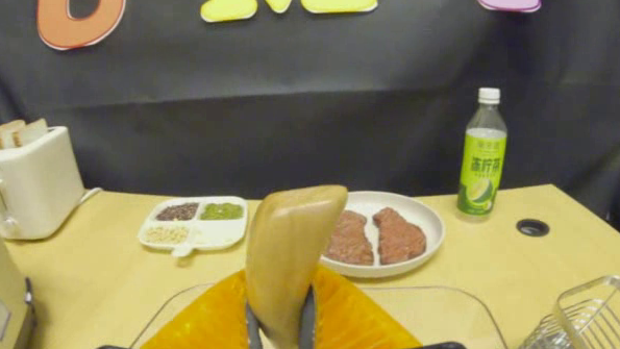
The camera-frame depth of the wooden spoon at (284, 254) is 10cm.
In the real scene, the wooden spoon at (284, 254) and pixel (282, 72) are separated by 58cm, point to point.
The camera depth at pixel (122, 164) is 67cm.
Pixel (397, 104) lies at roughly 64cm from the camera.
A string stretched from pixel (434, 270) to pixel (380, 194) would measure 19cm.
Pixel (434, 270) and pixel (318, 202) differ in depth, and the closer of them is pixel (318, 202).
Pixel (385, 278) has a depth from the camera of 37cm.
